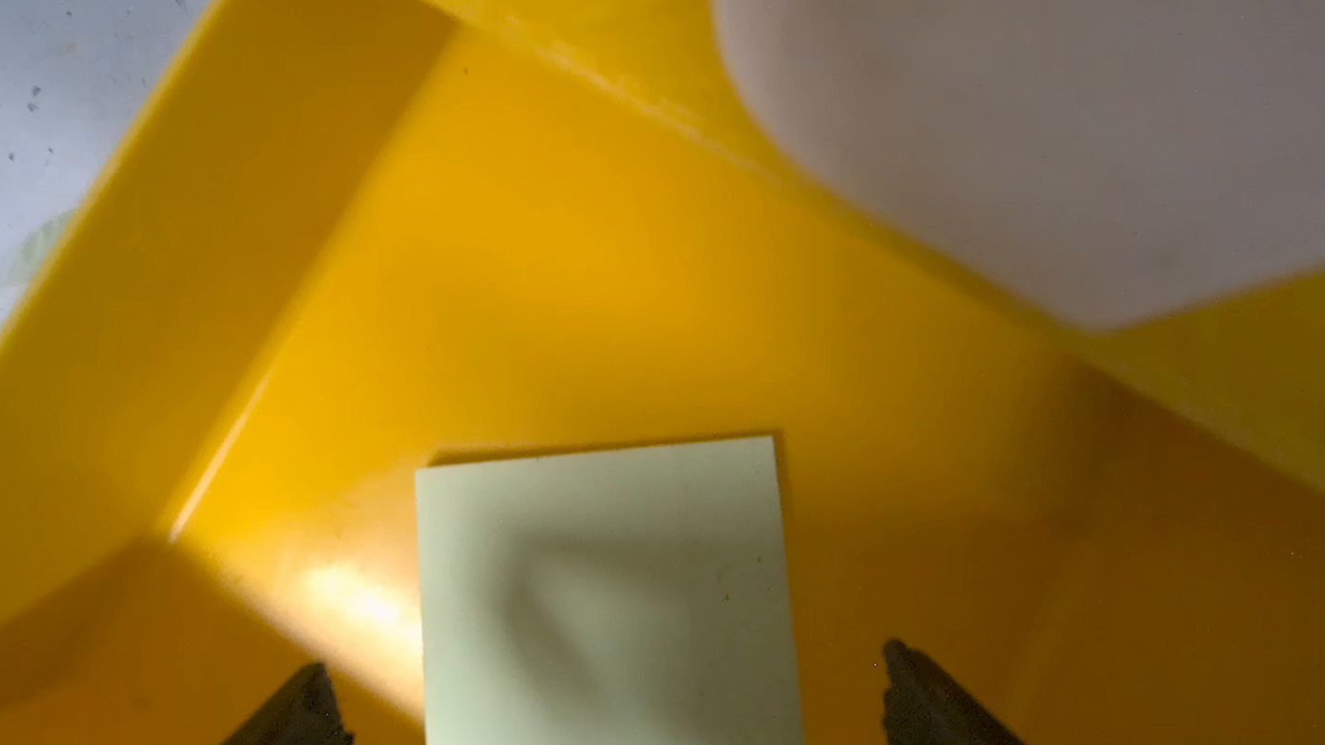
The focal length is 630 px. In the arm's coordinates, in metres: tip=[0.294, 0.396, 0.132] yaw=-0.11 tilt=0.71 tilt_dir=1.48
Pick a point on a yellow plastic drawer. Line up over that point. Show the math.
Yellow plastic drawer: pixel (391, 259)
Where the gripper would land: (599, 629)
Error right in the picture ≈ -0.047 m
Error up in the picture ≈ 0.073 m
Picture right, in the arm's axes = (cos(yaw), sin(yaw)) = (cos(-0.11), sin(-0.11)) = (0.994, -0.110)
Picture up, in the arm's axes = (-sin(yaw), cos(yaw)) = (0.110, 0.994)
Move = error right × picture right + error up × picture up = -0.047 × (0.994, -0.110) + 0.073 × (0.110, 0.994) = (-0.039, 0.078) m
New position = tip + move = (0.294, 0.396) + (-0.039, 0.078) = (0.255, 0.474) m
Distance to move = √((-0.039)² + 0.078²) = 0.087 m
Lined up to begin with (within 0.02 m)? 0.087 ≥ 0.02, so no
